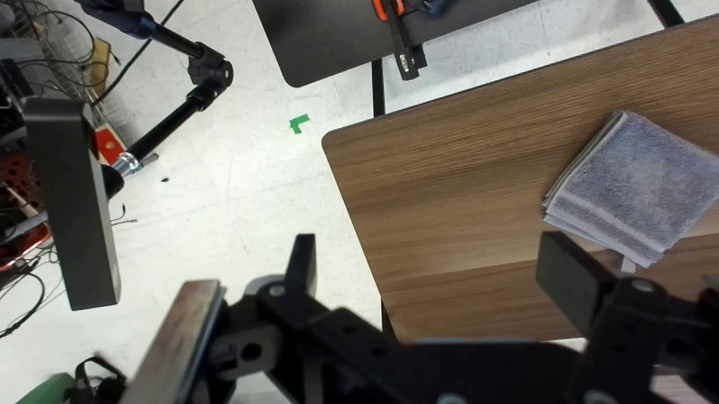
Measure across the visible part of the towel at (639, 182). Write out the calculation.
Physical size ≈ 17.9 cm
Edges: (605, 247), (667, 130)
Apparent size = √((667 - 605)² + (247 - 130)²) = 132 px
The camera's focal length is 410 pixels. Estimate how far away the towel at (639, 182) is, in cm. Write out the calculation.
Depth = focal length · physical size / apparent size = 410 · 17.9 / 132 = 55.6 cm
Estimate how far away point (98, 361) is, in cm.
243.8
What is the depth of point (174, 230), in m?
1.869
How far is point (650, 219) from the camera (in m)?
0.565
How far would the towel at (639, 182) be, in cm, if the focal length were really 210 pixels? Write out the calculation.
Depth = focal length · physical size / apparent size = 210 · 17.9 / 132 = 28.5 cm
